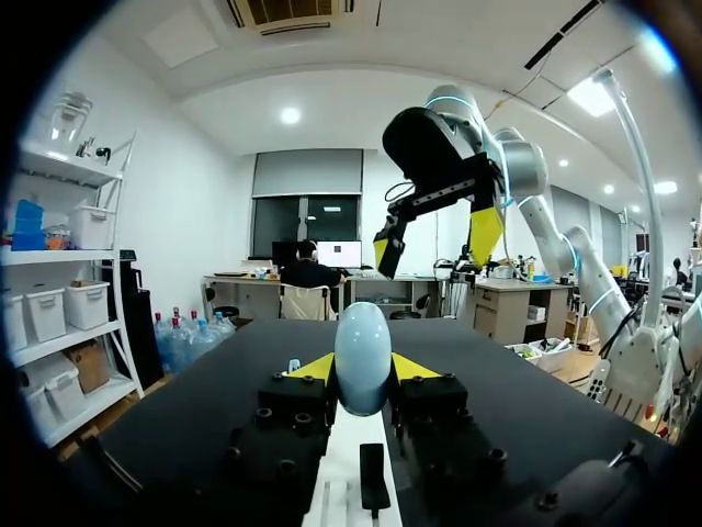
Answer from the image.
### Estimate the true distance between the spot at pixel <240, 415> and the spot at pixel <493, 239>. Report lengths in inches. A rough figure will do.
13 inches

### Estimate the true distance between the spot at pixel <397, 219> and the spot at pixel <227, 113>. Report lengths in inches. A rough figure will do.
103 inches

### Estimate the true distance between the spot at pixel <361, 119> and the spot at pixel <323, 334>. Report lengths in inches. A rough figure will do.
93 inches

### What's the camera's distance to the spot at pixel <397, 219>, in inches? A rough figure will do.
10 inches

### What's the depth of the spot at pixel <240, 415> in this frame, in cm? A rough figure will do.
23 centimeters

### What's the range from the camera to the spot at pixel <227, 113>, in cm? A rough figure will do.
173 centimeters

